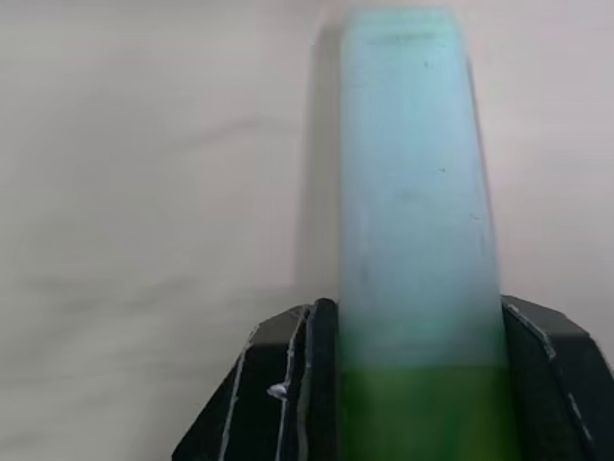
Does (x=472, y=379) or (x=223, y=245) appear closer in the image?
(x=472, y=379)

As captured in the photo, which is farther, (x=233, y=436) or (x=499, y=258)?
(x=499, y=258)

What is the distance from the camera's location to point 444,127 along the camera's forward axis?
106 millimetres

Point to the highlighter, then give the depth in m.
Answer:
[417, 199], 0.099 m

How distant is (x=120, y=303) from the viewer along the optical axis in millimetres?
106

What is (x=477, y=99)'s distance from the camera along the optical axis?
0.128 m

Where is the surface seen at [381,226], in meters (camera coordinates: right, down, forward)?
(0.012, -0.001, 0.097)

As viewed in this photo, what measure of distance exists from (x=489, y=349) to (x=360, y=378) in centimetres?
1.9

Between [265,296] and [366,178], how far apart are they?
2.8cm

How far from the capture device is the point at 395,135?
106mm

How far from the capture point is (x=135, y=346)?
0.334 ft

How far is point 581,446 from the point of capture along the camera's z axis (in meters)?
0.060

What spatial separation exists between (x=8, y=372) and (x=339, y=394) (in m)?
0.060

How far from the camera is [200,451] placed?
63 mm

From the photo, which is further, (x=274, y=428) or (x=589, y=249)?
(x=589, y=249)

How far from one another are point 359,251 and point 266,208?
0.027 meters

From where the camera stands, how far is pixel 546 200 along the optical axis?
11.4 cm

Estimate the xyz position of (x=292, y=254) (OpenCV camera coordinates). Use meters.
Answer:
(-0.003, 0.005, 0.110)
